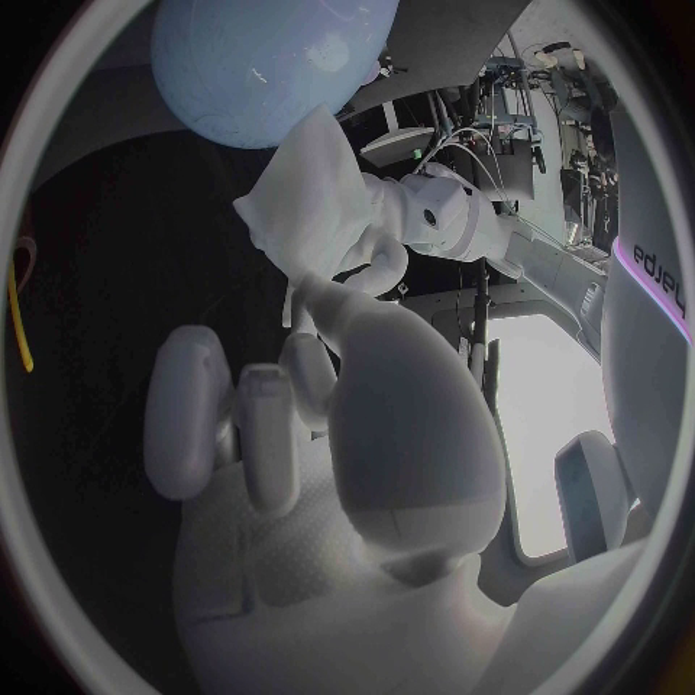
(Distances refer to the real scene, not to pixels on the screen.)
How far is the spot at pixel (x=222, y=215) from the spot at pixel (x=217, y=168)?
Measured point to point, the spot at pixel (x=222, y=215) and the spot at pixel (x=217, y=168) are 5.9 inches apart.
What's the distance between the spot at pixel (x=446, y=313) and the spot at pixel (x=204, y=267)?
The vector from the spot at pixel (x=446, y=313) to the spot at pixel (x=204, y=267) has a length of 100.6 inches.
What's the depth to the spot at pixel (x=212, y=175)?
The distance from the camera to the spot at pixel (x=212, y=175) is 18.7 inches.
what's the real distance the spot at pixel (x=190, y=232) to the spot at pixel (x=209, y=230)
The Euclidean distance from the spot at pixel (x=190, y=232) to the spot at pixel (x=209, y=230) measures 2.7 inches.
